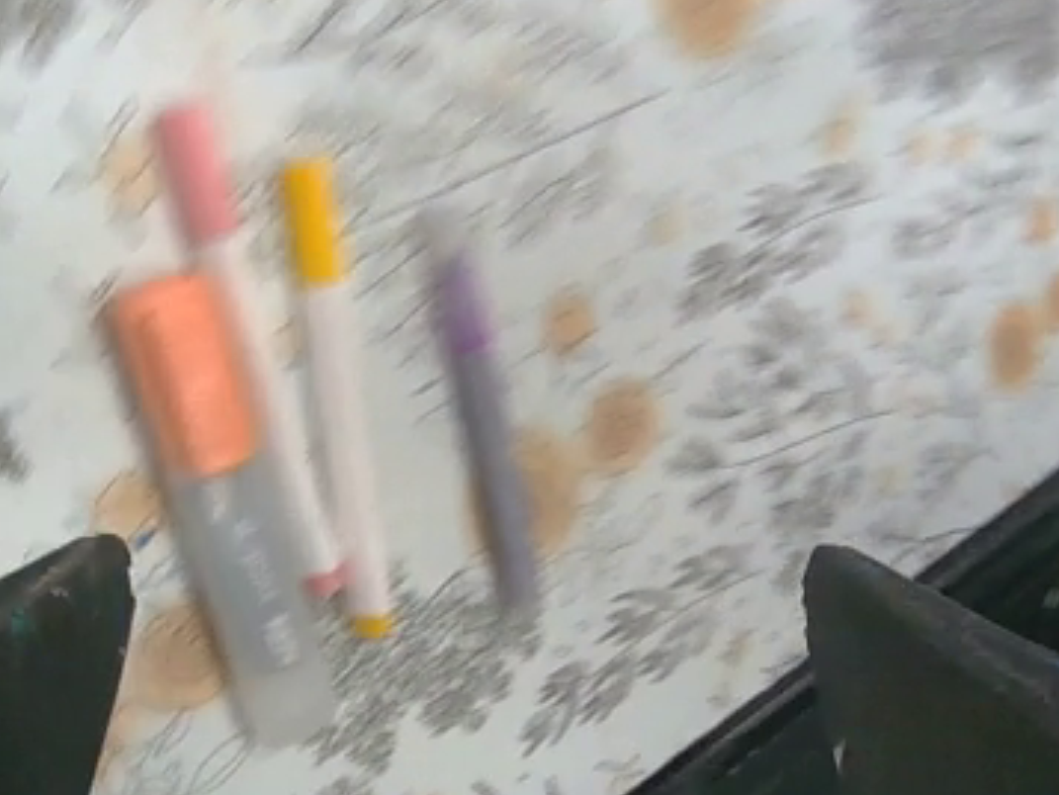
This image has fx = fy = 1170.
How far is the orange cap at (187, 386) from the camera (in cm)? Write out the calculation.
Physical size ≈ 4.7 cm
Endpoints: (158, 283), (213, 477)
Apparent size = √((213 − 158)² + (477 − 283)²) = 202 px
Distance = focal length × physical size / apparent size = 1170 × 4.7 / 202 = 27.2 cm
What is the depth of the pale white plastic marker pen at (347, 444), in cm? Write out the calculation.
Physical size ≈ 12.6 cm
Endpoints: (304, 158), (377, 636)
Apparent size = √((377 − 304)² + (636 − 158)²) = 484 px
Distance = focal length × physical size / apparent size = 1170 × 12.6 / 484 = 30.5 cm
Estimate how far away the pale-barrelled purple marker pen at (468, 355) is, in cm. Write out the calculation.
Physical size ≈ 11.9 cm
Endpoints: (437, 210), (525, 613)
Apparent size = √((525 − 437)² + (613 − 210)²) = 412 px
Distance = focal length × physical size / apparent size = 1170 × 11.9 / 412 = 33.8 cm
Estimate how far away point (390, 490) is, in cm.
31.4
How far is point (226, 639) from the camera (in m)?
0.29
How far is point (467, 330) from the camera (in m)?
0.32
